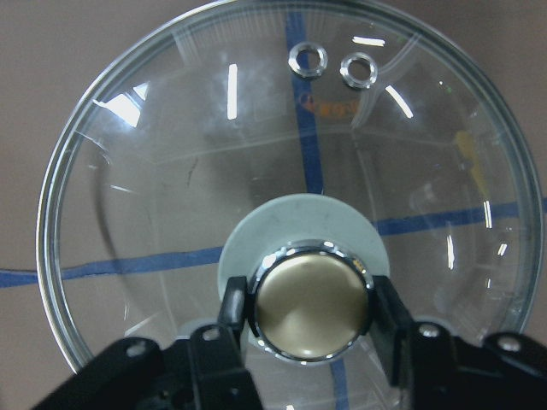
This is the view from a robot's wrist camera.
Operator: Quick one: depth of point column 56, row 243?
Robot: Roughly 18.8 cm
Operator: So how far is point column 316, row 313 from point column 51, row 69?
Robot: Roughly 19.0 cm
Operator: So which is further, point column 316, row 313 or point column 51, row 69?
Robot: Point column 51, row 69
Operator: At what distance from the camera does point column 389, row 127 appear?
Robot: Roughly 22.0 cm
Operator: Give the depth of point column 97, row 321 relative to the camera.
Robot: Roughly 24.6 cm
